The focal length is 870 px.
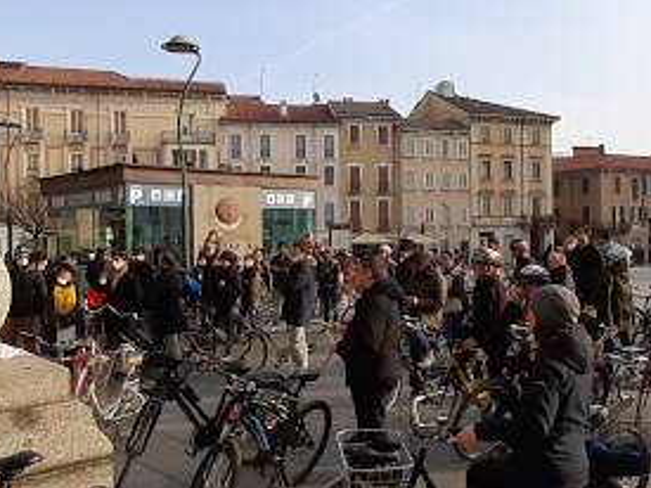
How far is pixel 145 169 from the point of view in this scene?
2927cm

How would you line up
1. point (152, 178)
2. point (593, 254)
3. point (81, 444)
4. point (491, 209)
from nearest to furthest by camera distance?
1. point (81, 444)
2. point (593, 254)
3. point (152, 178)
4. point (491, 209)

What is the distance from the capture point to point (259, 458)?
6256 millimetres

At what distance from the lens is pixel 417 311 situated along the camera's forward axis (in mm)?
10981

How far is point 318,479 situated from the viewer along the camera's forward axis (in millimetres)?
6871

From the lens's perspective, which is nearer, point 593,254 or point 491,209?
point 593,254

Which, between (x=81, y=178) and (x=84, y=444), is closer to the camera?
(x=84, y=444)

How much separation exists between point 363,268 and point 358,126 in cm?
6756

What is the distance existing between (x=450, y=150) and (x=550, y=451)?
7384cm

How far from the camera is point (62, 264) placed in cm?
1454

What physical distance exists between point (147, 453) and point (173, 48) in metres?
10.9

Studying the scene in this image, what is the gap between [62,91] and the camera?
67.2m

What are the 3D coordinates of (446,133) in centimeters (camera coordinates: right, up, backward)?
(1050, 964, -7632)

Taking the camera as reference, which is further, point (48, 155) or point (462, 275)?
point (48, 155)

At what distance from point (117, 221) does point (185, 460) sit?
898 inches

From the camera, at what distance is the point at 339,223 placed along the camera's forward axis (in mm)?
68338

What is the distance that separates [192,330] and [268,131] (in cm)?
5856

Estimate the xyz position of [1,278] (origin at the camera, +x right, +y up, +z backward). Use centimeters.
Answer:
(-162, -17, -432)

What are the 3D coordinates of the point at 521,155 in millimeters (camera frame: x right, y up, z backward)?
(17783, 8087, -79531)

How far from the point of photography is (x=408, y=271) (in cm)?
1262

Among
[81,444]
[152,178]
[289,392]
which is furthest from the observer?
[152,178]

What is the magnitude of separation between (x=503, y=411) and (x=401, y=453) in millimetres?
593

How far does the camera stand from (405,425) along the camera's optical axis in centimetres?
855
